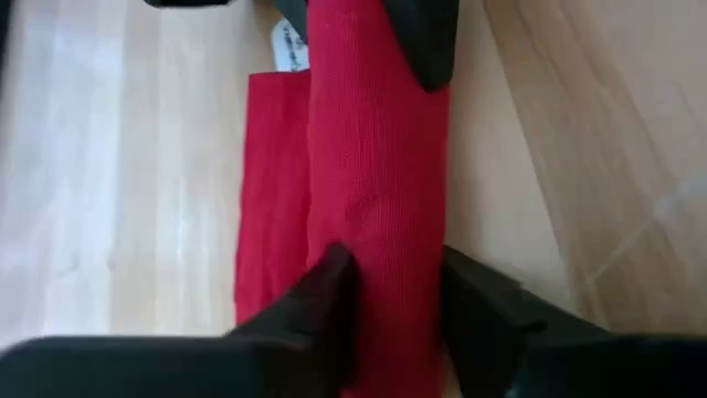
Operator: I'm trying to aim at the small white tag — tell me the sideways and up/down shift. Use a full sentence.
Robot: Pointing the fingers straight at the small white tag calls for a shift of 40 mm to the left and 66 mm up.
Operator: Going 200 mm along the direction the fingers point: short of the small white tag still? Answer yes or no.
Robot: no
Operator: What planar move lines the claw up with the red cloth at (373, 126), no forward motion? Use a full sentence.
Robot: To aim the arm at the red cloth at (373, 126), jog it 6 mm to the left and 42 mm up.
